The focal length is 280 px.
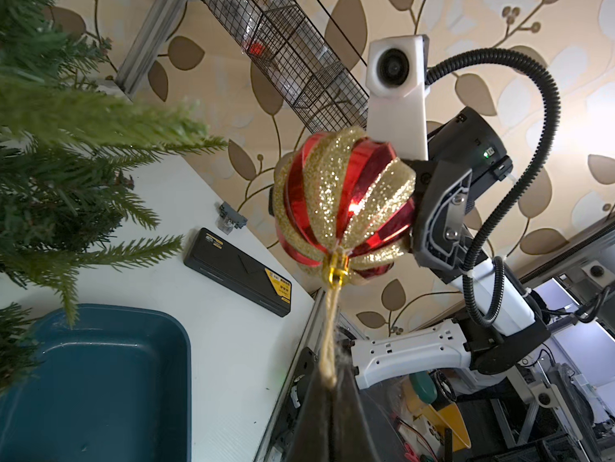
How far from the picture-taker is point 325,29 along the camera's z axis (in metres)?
0.587

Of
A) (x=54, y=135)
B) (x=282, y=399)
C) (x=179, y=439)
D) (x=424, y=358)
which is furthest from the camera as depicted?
(x=282, y=399)

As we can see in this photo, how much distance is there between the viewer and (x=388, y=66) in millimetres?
199

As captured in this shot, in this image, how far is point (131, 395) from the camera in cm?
37.5

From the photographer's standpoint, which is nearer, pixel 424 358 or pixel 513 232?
pixel 424 358

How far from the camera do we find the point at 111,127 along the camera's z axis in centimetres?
8.7

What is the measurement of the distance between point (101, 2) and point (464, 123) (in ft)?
2.324

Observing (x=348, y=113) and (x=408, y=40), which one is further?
(x=348, y=113)

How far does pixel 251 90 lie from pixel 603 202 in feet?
2.793

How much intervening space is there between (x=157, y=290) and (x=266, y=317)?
222 millimetres

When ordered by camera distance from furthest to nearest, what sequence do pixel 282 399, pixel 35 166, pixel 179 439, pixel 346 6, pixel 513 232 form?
pixel 513 232 > pixel 346 6 > pixel 282 399 > pixel 179 439 > pixel 35 166

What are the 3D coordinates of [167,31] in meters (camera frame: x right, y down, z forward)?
(-0.329, -0.446, 0.683)

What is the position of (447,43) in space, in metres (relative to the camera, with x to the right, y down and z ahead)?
(0.292, -0.363, 0.536)

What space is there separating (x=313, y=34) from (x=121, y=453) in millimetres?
706

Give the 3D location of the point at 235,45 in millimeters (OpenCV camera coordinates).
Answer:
(-164, -407, 657)

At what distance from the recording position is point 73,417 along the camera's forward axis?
332 millimetres

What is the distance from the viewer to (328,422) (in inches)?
2.74

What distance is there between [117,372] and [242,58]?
0.627 metres

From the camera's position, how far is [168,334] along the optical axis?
0.403 metres

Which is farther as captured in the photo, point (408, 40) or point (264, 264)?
point (264, 264)

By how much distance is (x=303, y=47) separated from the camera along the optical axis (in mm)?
580

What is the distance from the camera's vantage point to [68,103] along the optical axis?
8.4cm

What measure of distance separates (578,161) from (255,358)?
2.551 ft
